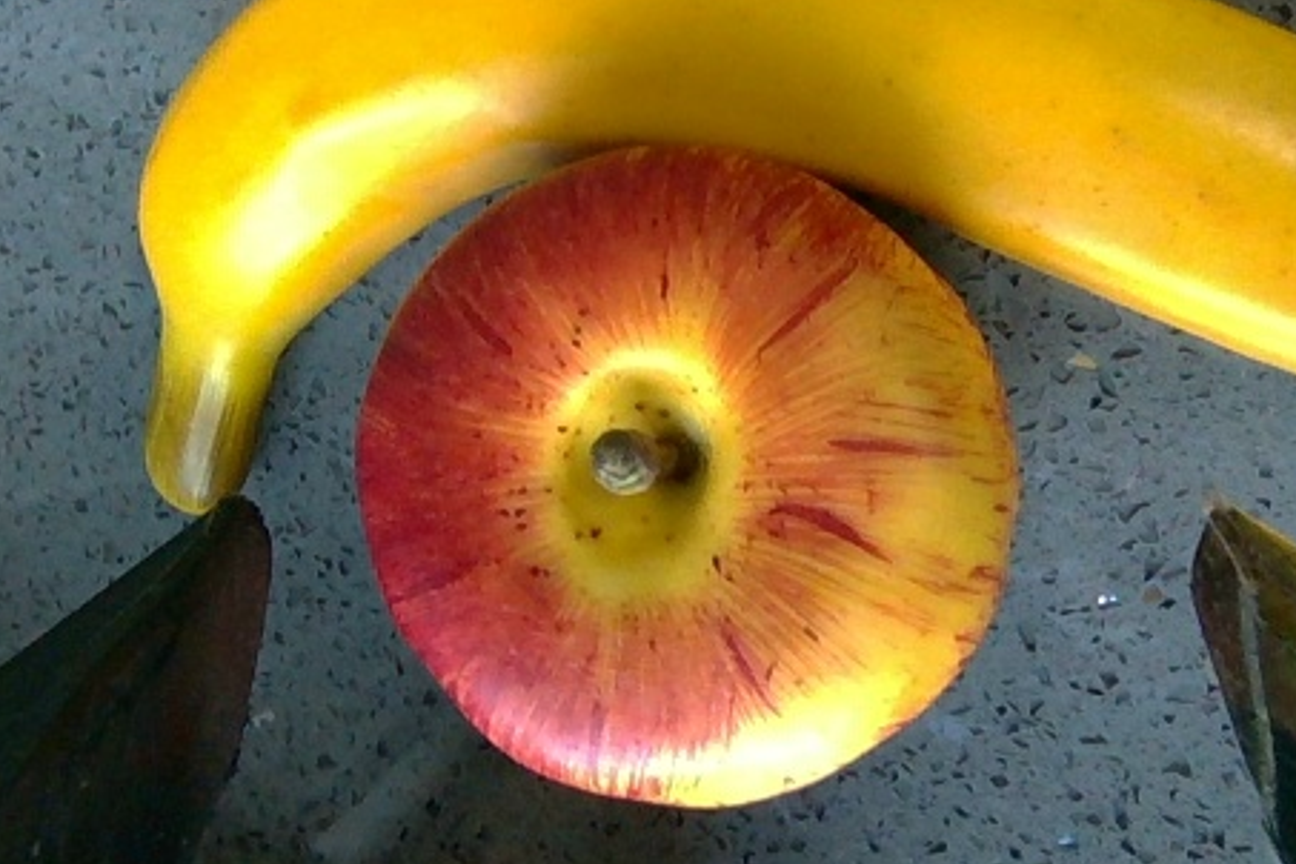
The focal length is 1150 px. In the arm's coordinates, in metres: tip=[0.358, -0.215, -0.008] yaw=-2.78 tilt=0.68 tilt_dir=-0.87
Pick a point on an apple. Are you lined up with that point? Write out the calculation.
Apple: pixel (676, 470)
Going straight down, the gripper lands at: (722, 536)
Offset right in the image ≈ -0.005 m
Offset up in the image ≈ 0.005 m
Image right, in the arm's axes = (cos(yaw), sin(yaw)) = (cos(-2.78), sin(-2.78)) = (-0.935, -0.354)
Image up, in the arm's axes = (-sin(yaw), cos(yaw)) = (0.354, -0.935)
Move = offset right * image right + offset up * image up = -0.005 * (-0.935, -0.354) + 0.005 * (0.354, -0.935) = (0.006, -0.003) m
Goal = tip + move = (0.358, -0.215) + (0.006, -0.003) = (0.364, -0.218) m
Distance to move = sqrt(0.006^2 + (-0.003)^2) = 0.007 m
Lined up (within 0.02 m)? 0.007 < 0.02, so yes
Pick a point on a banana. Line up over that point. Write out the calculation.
Banana: pixel (848, 84)
Going straight down, the gripper lands at: (722, 536)
Offset right in the image ≈ 0.010 m
Offset up in the image ≈ 0.047 m
Image right, in the arm's axes = (cos(yaw), sin(yaw)) = (cos(-2.78), sin(-2.78)) = (-0.935, -0.354)
Image up, in the arm's axes = (-sin(yaw), cos(yaw)) = (0.354, -0.935)
Move = offset right * image right + offset up * image up = 0.010 * (-0.935, -0.354) + 0.047 * (0.354, -0.935) = (0.007, -0.047) m
Goal = tip + move = (0.358, -0.215) + (0.007, -0.047) = (0.365, -0.262) m
Distance to move = sqrt(0.007^2 + (-0.047)^2) = 0.048 m
Lined up before the move (within 0.02 m)? 0.048 >= 0.02, so no
